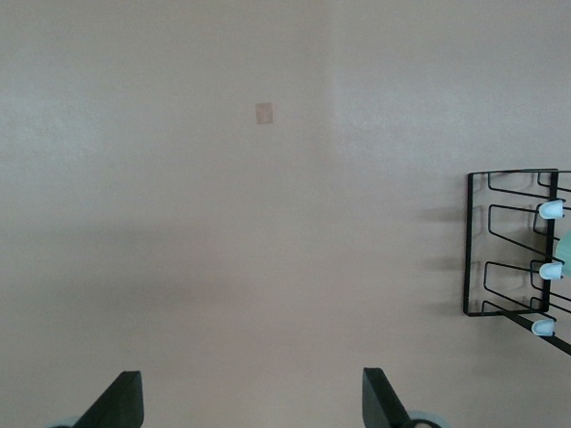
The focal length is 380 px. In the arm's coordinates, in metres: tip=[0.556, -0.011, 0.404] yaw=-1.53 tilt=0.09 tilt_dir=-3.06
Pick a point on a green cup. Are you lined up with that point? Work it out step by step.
Green cup: at (569, 250)
Going straight down, the gripper lands at: (269, 227)
Offset right in the picture ≈ 0.339 m
Offset up in the picture ≈ -0.007 m
Picture right, in the arm's axes = (cos(yaw), sin(yaw)) = (cos(-1.53), sin(-1.53)) = (0.041, -0.999)
Picture up, in the arm's axes = (-sin(yaw), cos(yaw)) = (0.999, 0.041)
Move = offset right × picture right + offset up × picture up = 0.339 × (0.041, -0.999) + (-0.007) × (0.999, 0.041) = (0.007, -0.339) m
Target = tip + move = (0.556, -0.011) + (0.007, -0.339) = (0.563, -0.350) m
Distance to move = √(0.007² + (-0.339)²) = 0.339 m
Lined up (within 0.02 m)? 0.339 ≥ 0.02, so no
